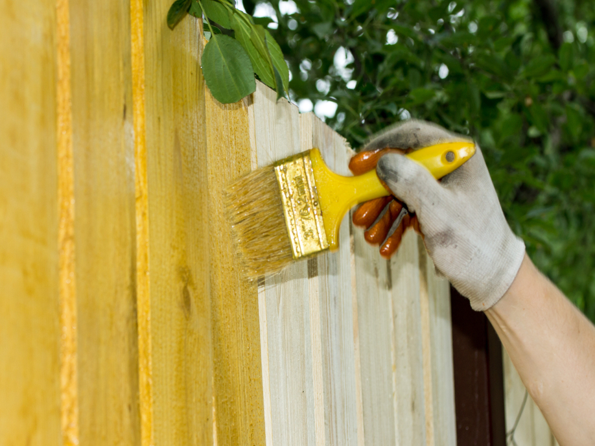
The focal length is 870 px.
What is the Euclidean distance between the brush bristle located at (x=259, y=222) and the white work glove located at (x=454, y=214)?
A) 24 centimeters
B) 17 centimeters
B
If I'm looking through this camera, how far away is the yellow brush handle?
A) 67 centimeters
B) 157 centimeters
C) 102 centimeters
A
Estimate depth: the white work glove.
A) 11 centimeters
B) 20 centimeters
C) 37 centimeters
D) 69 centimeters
D
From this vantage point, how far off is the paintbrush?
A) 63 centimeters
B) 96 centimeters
A
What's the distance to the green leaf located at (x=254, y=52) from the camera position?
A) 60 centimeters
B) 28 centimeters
A
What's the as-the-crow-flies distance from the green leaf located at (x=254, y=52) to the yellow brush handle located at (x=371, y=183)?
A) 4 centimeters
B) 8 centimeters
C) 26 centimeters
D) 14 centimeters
D
